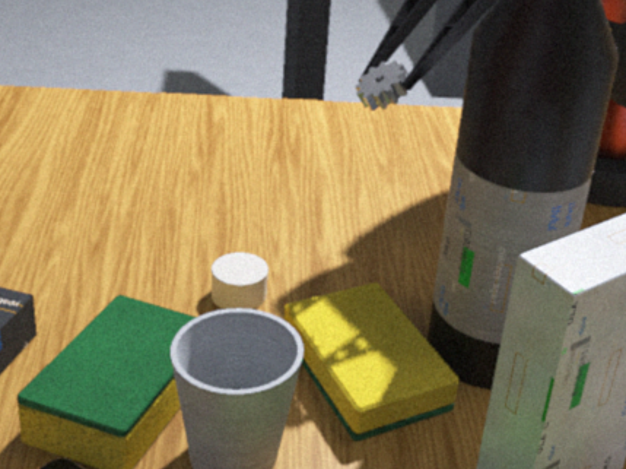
Give an estimate of the distance between the cylinder at 240,281 and the bottle at 521,139. (in metres)
Answer: roughly 0.243m
Give an estimate of the distance between the sponge at 107,387 and the box at 571,377. (in metres)
Answer: roughly 0.271m
Give an estimate of the distance between point 0,452 and point 197,50. (in metres)
Answer: roughly 2.163m
Give an estimate of the distance between point 352,358 and point 232,54. (in metres)
Answer: roughly 2.112m
Give an estimate of the distance between point 210,332 and point 355,393. (in metres)
Answer: roughly 0.098m
What's the distance from my viewpoint to point 311,41? (in metres)
Answer: roughly 1.488m
distance camera the box at 571,377
(in metres)
Answer: roughly 0.487m
